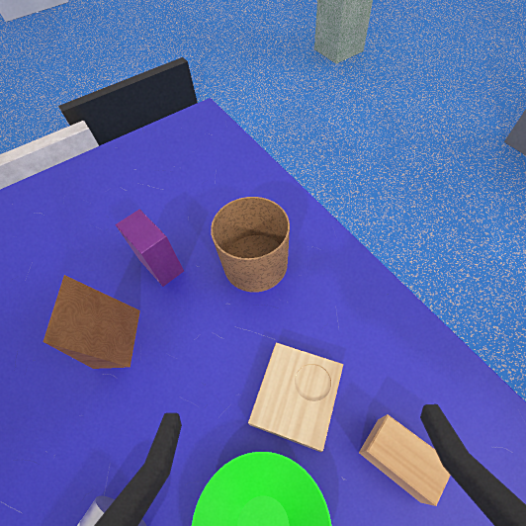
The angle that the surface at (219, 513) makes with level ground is 42 degrees.
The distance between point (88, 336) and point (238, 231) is 6.7 in.
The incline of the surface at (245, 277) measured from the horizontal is 88 degrees.
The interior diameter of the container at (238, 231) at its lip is 2.7 in.
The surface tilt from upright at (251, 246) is 90 degrees.
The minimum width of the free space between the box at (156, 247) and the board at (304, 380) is 5.1 in.
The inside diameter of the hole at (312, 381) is 1.2 in.
